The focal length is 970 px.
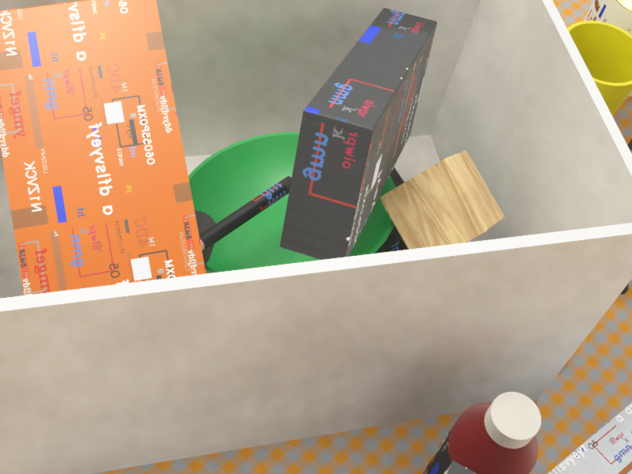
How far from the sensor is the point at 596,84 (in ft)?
2.520

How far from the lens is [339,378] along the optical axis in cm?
60.2

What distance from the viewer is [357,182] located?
533mm

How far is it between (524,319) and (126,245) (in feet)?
0.803

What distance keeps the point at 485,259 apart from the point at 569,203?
0.137 meters

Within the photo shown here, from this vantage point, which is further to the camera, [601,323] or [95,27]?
[601,323]

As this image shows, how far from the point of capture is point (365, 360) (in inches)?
23.20

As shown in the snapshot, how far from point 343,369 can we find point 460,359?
81mm

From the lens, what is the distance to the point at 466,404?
691 millimetres

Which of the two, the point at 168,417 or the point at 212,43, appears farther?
the point at 212,43

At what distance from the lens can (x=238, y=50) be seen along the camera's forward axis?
2.317ft

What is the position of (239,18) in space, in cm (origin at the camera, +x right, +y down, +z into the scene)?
(-5.3, -15.3, 68.0)

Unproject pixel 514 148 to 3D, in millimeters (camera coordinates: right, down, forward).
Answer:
(142, -63, 694)

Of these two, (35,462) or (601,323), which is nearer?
(35,462)

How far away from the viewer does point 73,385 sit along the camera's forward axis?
0.528 m

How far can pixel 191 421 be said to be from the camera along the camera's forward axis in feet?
1.983

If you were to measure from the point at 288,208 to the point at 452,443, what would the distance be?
177 millimetres

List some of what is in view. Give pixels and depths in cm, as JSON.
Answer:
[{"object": "box", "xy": [355, 135], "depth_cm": 51.9}, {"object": "block", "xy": [442, 205], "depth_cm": 61.0}, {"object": "pen", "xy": [245, 213], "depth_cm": 60.5}, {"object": "bottle", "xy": [492, 438], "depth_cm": 56.5}]
